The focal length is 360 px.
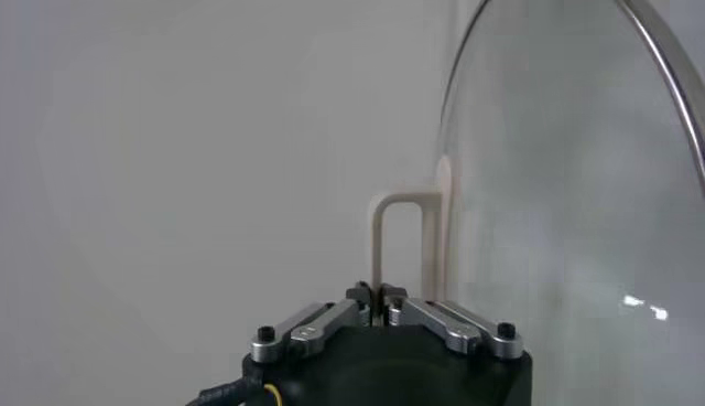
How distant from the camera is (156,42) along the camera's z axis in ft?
1.708

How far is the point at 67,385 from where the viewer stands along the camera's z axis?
63.9cm

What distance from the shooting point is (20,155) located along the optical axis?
556mm

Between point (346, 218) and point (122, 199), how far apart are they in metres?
0.356

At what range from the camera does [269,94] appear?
21.03 inches

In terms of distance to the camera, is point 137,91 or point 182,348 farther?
point 182,348

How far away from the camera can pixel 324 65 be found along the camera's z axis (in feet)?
1.721

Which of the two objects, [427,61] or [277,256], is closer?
[427,61]

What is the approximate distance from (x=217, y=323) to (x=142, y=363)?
160 millimetres

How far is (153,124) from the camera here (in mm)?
545

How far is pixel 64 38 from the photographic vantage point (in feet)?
1.712

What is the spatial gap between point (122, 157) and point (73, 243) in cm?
17.2

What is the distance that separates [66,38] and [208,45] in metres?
0.208

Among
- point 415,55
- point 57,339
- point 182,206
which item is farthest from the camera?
point 57,339

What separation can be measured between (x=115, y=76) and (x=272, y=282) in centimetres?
39.1

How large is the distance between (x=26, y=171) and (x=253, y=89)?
0.384 metres

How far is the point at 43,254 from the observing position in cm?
58.8

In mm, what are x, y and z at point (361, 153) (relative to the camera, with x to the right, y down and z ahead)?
(9, -79, 548)

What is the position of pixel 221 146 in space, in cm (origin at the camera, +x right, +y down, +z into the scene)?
(-20.5, -9.2, 55.1)

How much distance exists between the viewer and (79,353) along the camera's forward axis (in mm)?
626

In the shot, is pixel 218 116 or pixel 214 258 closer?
pixel 218 116

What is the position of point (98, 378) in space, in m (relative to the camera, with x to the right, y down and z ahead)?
(-0.458, 0.306, 0.636)

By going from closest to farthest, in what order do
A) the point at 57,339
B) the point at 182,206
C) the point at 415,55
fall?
the point at 415,55, the point at 182,206, the point at 57,339
